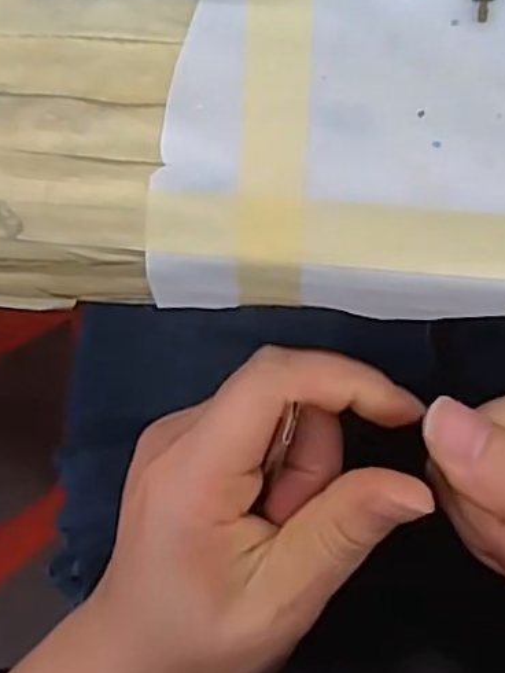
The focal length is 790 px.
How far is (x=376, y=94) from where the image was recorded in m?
0.17

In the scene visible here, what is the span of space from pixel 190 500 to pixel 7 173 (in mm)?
92

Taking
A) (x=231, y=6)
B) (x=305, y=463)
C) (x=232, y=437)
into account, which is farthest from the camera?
(x=305, y=463)

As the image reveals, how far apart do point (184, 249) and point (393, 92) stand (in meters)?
0.06

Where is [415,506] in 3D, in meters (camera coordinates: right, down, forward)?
(0.039, 0.039, 0.195)

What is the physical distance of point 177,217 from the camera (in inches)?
7.20

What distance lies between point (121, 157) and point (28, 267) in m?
0.04

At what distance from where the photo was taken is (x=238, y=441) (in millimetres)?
204

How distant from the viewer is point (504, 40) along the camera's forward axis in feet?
0.55

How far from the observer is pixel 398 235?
0.590ft

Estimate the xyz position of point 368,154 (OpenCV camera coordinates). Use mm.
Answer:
(26, -41, 175)

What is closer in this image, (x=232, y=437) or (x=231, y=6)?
(x=231, y=6)

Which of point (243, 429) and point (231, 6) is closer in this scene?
point (231, 6)

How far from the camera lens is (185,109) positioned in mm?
177

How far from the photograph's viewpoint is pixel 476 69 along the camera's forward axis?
0.17 m

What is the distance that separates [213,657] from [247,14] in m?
0.16

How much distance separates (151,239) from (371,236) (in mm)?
52

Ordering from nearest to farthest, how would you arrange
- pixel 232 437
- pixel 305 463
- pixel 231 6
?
pixel 231 6, pixel 232 437, pixel 305 463

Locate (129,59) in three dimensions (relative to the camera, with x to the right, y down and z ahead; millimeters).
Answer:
(-28, -64, 176)

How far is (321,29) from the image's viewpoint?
171mm

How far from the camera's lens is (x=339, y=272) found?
0.607 feet

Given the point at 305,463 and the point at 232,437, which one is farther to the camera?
the point at 305,463
